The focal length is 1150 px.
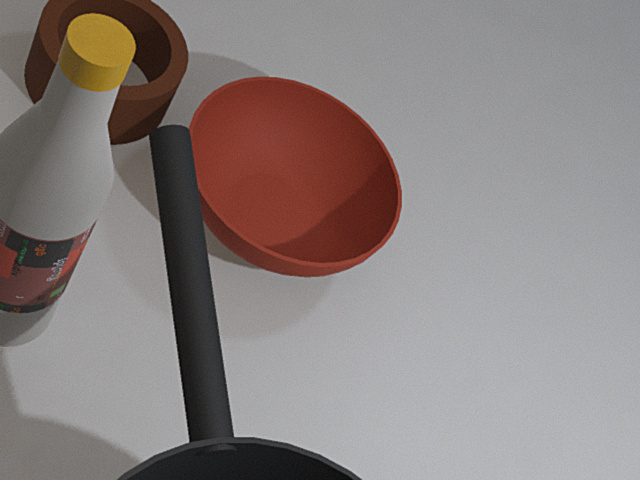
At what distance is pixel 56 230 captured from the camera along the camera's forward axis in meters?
0.564

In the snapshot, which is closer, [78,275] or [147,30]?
[78,275]

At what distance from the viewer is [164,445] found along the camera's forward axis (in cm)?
66.4

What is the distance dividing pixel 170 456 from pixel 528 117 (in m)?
0.526

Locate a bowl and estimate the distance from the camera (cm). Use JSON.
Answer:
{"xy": [292, 177], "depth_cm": 80.8}

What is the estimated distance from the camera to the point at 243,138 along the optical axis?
0.796m

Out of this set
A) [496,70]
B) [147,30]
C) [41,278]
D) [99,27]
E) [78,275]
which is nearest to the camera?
[99,27]

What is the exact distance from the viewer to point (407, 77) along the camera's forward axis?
0.922 m

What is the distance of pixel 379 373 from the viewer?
753 mm

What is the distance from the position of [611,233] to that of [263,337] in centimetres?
33.4

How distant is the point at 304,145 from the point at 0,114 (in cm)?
20.8

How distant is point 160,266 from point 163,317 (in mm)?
37

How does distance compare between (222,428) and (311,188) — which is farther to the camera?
(311,188)

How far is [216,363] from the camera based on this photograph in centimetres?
56.4

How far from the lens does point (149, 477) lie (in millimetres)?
548

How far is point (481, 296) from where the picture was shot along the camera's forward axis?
826mm

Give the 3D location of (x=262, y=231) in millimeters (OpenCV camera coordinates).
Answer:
(-39, -6, 772)

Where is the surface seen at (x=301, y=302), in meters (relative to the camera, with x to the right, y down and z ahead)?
(-0.012, 0.041, 0.758)
